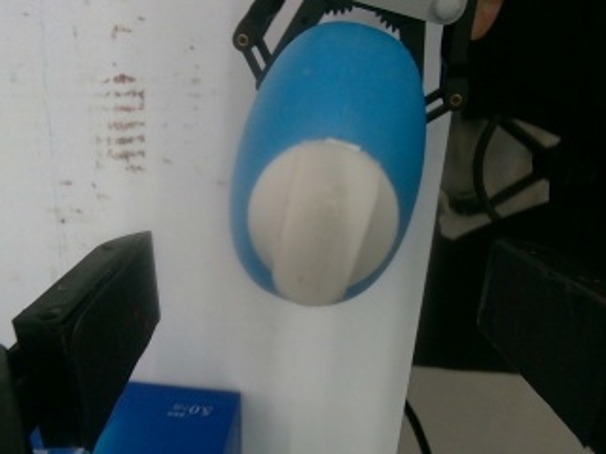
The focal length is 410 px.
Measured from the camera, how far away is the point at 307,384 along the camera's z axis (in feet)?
1.202

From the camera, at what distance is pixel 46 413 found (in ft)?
0.207

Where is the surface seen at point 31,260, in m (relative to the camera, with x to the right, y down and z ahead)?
(-0.232, 0.028, 0.335)

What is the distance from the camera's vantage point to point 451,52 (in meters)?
0.194

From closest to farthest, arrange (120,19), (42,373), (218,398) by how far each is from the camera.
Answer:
(42,373) → (120,19) → (218,398)

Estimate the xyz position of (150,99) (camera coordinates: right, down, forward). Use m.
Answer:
(-0.121, -0.101, 0.318)

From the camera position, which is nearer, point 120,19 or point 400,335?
point 120,19

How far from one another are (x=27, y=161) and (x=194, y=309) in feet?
0.601

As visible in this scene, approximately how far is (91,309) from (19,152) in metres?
0.327

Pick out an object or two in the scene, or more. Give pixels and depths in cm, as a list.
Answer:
- white cap (320, 222): 9.9 cm

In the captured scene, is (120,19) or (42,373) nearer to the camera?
(42,373)

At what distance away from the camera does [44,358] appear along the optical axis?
0.060 m

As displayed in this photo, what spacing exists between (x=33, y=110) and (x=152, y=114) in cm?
9.6

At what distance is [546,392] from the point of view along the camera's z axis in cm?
8.0

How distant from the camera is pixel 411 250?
34.8 centimetres

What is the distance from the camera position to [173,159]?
32.8 cm

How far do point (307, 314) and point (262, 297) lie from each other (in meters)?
0.042

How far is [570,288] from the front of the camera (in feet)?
0.246
